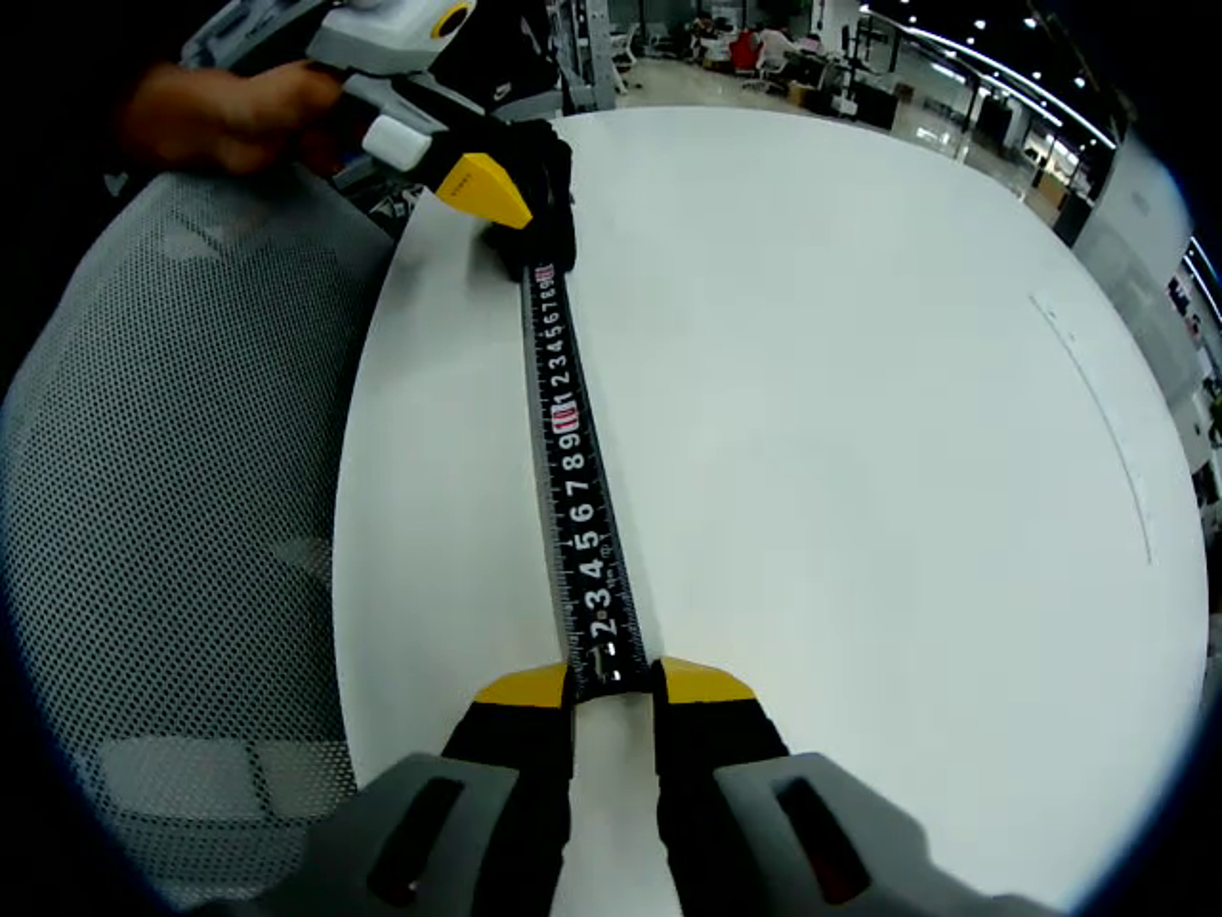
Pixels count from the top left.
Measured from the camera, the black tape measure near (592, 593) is 12.2 centimetres away.
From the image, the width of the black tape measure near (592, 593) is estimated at 2.3 centimetres.
